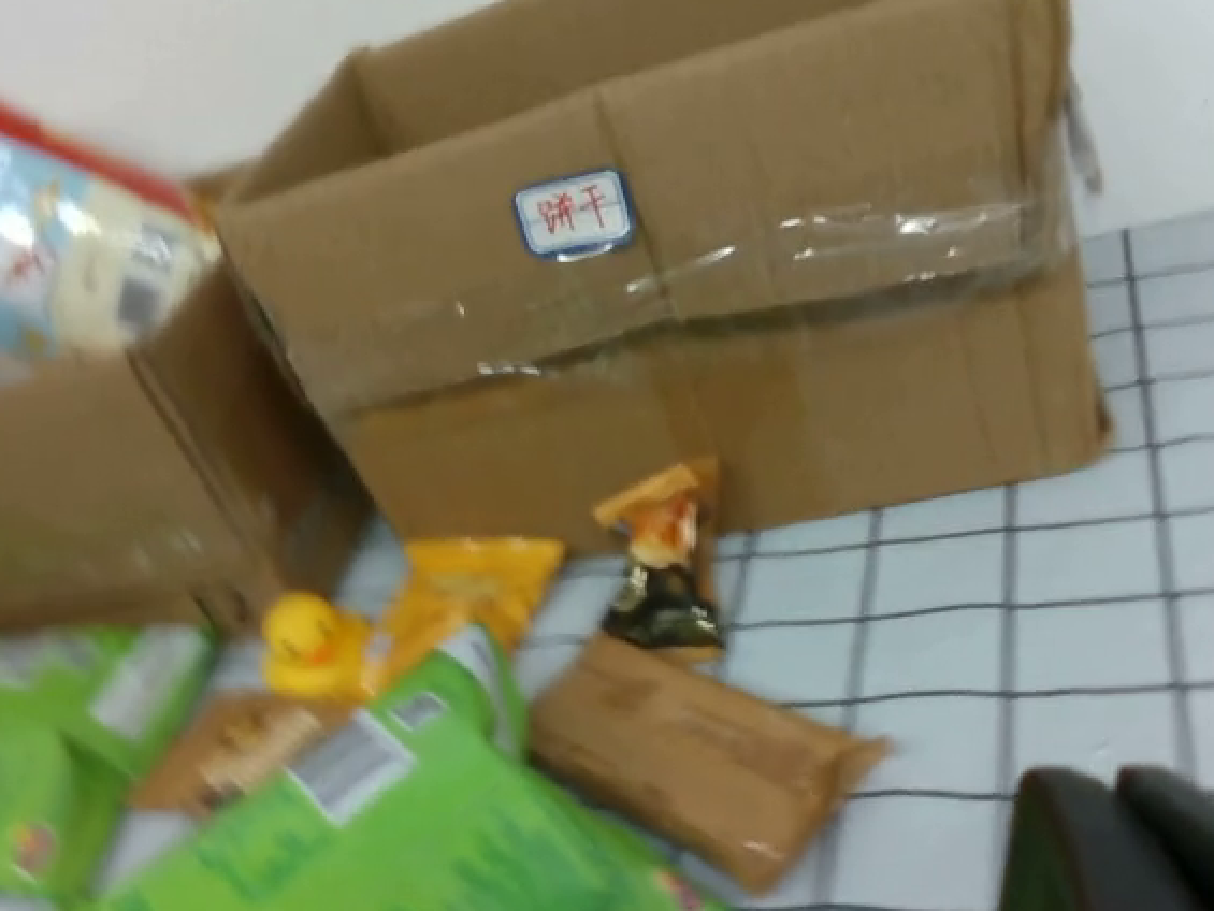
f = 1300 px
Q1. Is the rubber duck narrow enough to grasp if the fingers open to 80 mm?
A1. Yep.

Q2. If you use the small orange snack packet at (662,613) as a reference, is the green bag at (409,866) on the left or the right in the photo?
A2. Left.

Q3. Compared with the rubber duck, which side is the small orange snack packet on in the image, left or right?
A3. Right.

